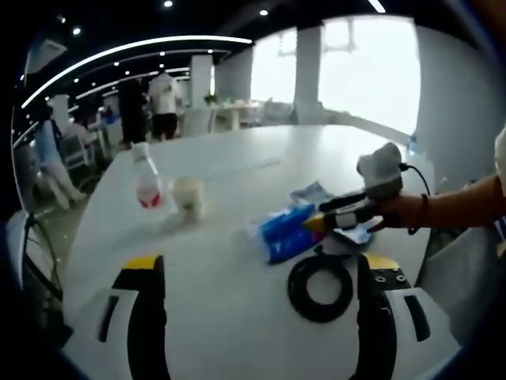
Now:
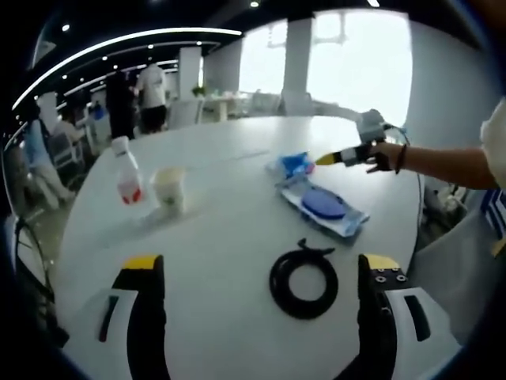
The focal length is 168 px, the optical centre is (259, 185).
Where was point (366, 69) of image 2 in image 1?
[375, 76]
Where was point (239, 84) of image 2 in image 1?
[251, 92]
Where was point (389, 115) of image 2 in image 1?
[399, 123]
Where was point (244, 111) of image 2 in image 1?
[256, 119]
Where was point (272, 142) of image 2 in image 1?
[286, 152]
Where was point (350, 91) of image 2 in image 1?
[361, 99]
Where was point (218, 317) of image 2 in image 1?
[236, 321]
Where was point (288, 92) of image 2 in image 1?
[299, 101]
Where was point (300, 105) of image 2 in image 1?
[311, 114]
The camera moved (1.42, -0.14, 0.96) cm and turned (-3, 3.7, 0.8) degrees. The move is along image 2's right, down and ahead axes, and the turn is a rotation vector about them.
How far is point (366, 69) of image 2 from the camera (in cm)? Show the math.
Same point in image 1: (375, 76)
Lens distortion: too large to triangulate
Depth by eye: about 153.2 cm
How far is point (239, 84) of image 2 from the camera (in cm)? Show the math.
Same point in image 1: (251, 92)
Lens distortion: too large to triangulate
Depth by eye: about 401.4 cm
